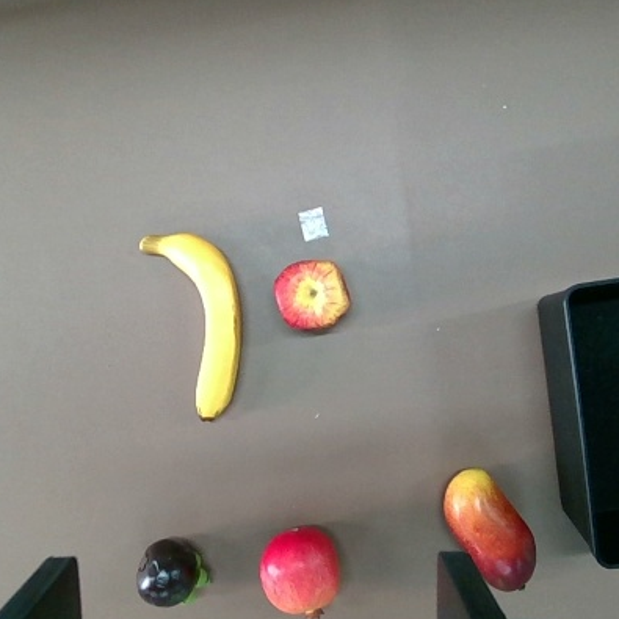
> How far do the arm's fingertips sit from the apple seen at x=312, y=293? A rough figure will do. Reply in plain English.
Close to 0.39 m.
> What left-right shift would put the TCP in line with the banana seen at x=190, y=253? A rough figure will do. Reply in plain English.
That's 0.10 m to the left.
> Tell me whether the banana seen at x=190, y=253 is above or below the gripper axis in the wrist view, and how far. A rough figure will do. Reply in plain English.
It's 0.11 m up.
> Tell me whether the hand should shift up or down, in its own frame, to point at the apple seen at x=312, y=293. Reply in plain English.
The gripper should go up.
